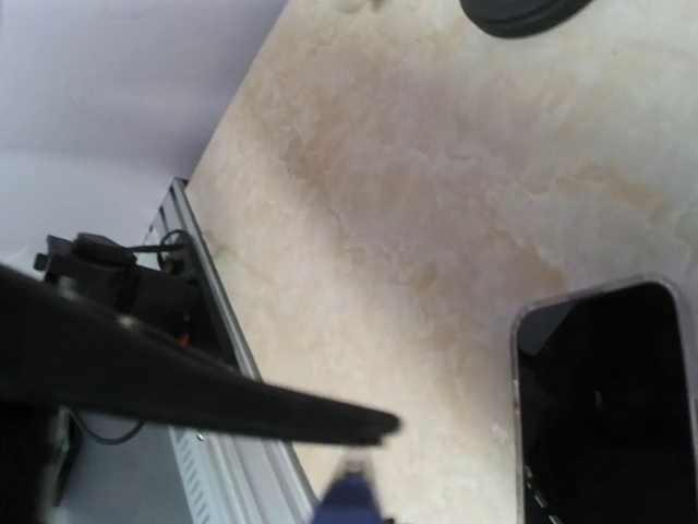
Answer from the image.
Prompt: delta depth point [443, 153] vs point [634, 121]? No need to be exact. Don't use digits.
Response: Nine centimetres

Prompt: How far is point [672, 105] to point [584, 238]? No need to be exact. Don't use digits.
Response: Seven centimetres

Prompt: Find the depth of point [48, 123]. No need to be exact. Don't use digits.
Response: Fifty-seven centimetres

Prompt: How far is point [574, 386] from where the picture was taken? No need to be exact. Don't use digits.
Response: Twenty centimetres

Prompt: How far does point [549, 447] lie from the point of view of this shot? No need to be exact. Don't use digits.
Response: Twenty-one centimetres

